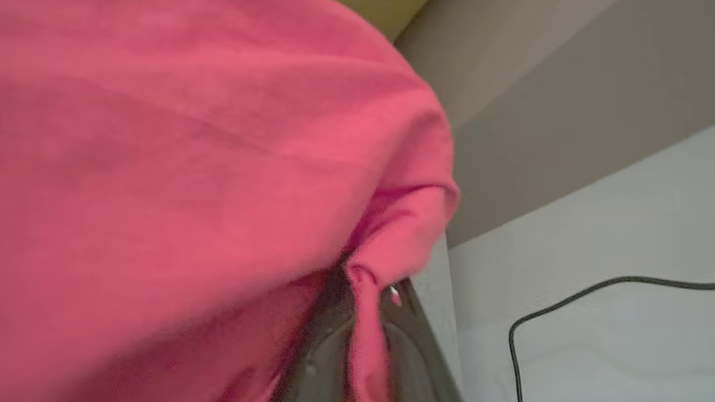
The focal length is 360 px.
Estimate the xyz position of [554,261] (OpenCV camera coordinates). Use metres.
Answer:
(0.267, 0.082, 0.474)

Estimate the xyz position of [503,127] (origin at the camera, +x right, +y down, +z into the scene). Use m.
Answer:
(0.141, -0.071, 0.351)

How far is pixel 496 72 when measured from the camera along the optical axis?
1.150 ft

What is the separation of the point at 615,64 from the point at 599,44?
0.031 meters

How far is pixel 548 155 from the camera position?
0.396 m

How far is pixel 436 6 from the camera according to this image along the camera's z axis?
43.3 cm

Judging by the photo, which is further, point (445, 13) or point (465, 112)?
point (445, 13)

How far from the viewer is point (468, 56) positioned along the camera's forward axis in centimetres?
38.5

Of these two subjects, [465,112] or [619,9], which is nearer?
[619,9]

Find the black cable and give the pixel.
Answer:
(641,279)

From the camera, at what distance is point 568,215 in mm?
476

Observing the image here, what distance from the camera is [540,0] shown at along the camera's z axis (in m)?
0.325

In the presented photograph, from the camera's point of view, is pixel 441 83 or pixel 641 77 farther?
pixel 441 83

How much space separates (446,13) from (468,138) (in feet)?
0.518

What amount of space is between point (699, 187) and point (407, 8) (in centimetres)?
36.4

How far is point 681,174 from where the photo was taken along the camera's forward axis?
1.255 feet

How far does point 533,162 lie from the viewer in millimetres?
406

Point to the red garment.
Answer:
[151, 159]

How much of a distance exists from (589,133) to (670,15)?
129mm
